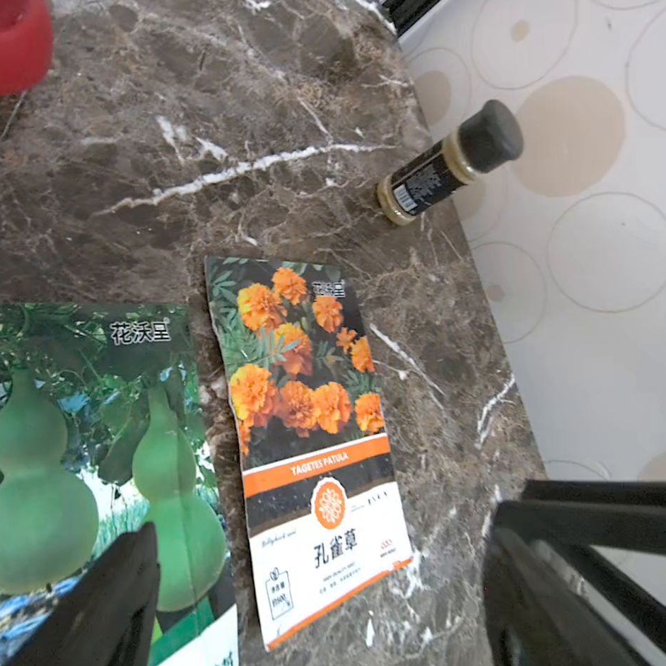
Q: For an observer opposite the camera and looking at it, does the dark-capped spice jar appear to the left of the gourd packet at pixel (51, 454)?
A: yes
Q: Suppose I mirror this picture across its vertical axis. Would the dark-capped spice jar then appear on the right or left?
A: left
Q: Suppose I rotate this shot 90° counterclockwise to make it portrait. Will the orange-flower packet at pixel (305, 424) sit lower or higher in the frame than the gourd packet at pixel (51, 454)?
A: higher
